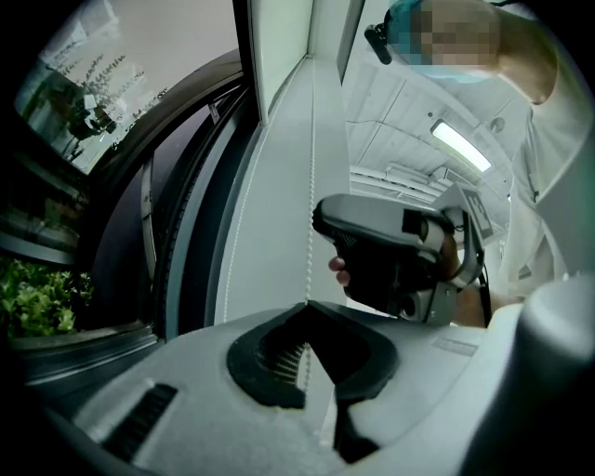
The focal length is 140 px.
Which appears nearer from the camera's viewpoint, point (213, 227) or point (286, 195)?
point (213, 227)

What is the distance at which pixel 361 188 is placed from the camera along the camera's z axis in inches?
73.70

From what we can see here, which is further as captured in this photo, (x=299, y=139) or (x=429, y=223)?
(x=299, y=139)

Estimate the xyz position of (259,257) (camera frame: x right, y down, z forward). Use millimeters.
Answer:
(-71, 37, 240)

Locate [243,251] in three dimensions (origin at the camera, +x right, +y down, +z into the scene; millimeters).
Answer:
(-102, 26, 240)

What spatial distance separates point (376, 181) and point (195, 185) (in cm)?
198.6

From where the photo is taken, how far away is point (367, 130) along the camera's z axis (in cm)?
129.8

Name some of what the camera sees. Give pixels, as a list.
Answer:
- bead chain (310,222)

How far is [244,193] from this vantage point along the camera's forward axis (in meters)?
0.264

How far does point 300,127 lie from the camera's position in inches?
12.61

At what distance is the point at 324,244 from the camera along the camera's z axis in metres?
0.248

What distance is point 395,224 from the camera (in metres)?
0.085

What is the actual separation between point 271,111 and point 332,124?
18.3cm

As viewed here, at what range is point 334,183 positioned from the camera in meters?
0.281

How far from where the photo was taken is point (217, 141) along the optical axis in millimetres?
200

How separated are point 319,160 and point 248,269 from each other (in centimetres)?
27.4

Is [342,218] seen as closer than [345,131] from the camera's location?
Yes

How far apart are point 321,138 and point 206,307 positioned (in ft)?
1.424
